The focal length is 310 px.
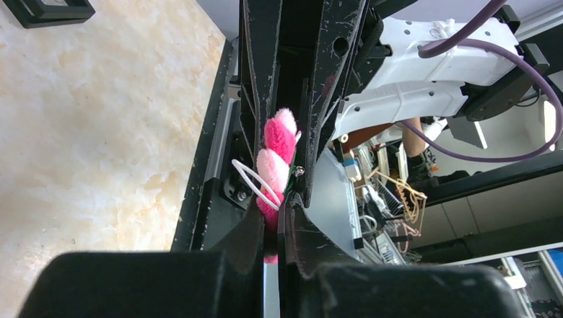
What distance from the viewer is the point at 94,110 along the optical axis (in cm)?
30.4

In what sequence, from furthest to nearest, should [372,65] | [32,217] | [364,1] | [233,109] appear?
1. [233,109]
2. [372,65]
3. [32,217]
4. [364,1]

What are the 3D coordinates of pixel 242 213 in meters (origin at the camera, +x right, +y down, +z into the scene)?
(-0.015, 0.020, 0.118)

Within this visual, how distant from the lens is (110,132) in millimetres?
311

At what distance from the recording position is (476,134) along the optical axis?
94.6 centimetres

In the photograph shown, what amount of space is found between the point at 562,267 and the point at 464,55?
157.91 inches

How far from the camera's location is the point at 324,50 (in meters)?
0.15

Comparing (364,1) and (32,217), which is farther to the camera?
(32,217)

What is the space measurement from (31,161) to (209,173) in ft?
0.69

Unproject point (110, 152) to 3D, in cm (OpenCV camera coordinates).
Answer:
(-16.9, -0.6, 30.3)

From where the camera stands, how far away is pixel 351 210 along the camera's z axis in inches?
35.78

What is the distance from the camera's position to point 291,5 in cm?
16.6

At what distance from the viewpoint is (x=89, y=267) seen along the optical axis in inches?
1.30

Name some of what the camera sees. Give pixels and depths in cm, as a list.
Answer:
- brooch (276, 167): 11.9 cm

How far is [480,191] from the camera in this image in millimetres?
3827

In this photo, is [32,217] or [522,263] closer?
[32,217]

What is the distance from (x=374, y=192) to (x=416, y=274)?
10.418 ft

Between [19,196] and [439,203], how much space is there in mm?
4449
